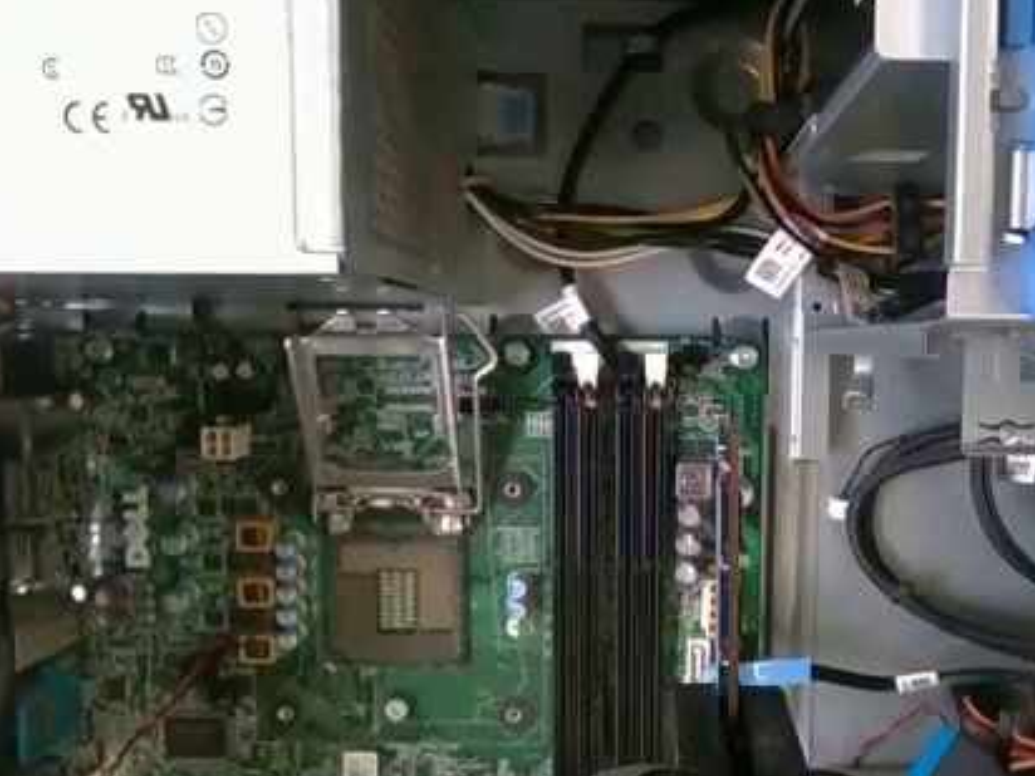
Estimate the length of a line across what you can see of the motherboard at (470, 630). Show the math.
Real span ≈ 23.2 cm
Edges: (49, 654), (762, 615)
Span in pixels = √((762 - 49)² + (654 - 615)²) = 714 px
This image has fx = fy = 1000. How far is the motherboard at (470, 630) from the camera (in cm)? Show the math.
Distance from the camera = focal length × real span / span in pixels = 1000 × 23.2 / 714 = 32.5 cm
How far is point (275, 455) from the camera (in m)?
0.32
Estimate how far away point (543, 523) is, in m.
0.32
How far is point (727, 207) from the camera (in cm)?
30.9
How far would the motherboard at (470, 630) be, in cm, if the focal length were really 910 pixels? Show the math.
Distance from the camera = focal length × real span / span in pixels = 910 × 23.2 / 714 = 29.6 cm
